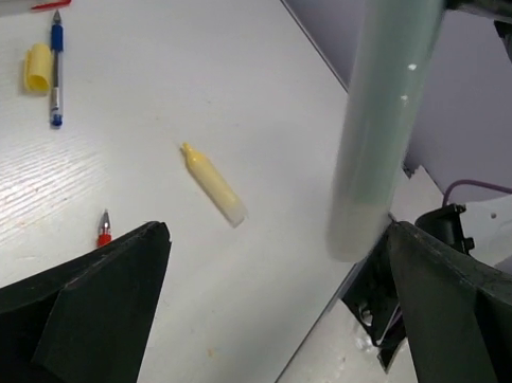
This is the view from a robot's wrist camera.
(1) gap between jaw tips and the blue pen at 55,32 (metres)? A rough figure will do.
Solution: The gap is 0.38 metres.
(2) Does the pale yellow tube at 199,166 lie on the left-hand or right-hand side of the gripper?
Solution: My answer: left.
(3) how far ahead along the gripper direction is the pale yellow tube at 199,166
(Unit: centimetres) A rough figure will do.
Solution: Roughly 21 centimetres.
